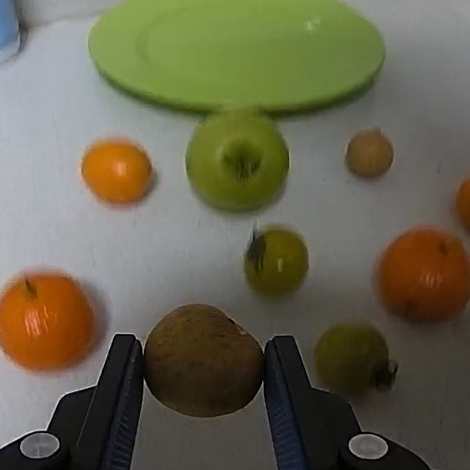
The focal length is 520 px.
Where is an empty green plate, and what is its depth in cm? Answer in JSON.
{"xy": [235, 43], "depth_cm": 38.4}
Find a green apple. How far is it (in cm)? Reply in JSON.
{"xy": [235, 157], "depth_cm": 23.4}
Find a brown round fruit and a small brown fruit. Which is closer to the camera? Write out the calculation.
Brown round fruit: at (204, 359), depth ≈ 11.1 cm
Small brown fruit: at (369, 152), depth ≈ 26.4 cm
Depths: 11.1 < 26.4
Answer: brown round fruit
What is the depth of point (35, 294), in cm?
18.1
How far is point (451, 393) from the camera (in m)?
0.186
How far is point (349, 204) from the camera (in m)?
0.264
